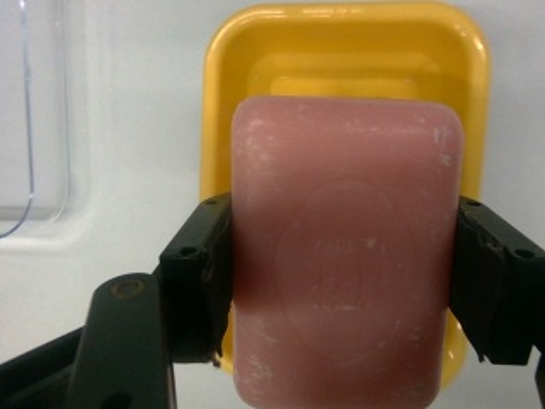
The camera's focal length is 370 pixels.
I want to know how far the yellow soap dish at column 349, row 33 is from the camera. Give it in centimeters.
Close to 12.1 centimeters.
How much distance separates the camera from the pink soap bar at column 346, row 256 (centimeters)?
I'd estimate 7.2 centimeters.
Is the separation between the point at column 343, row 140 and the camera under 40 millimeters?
nope
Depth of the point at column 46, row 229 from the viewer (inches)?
7.5 inches.
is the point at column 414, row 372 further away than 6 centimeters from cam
yep
